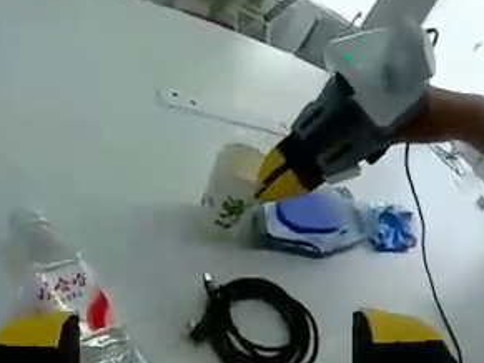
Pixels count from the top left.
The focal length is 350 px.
<question>Tell me if the paper cup @ column 230, row 200 is wider than 8 centimetres.</question>
<answer>No.</answer>
<question>What is the distance between the paper cup @ column 230, row 200 and the blue wet-wipe pack @ column 393, row 233, measured point to point, in centimeters? Roughly is fine. Don't use digits.</question>
<answer>Thirty-five centimetres.</answer>
<question>Compute the real length of the paper cup @ column 230, row 200. Report lengths in centimeters. Roughly is fine. Don't use digits.</question>
<answer>Nine centimetres.</answer>
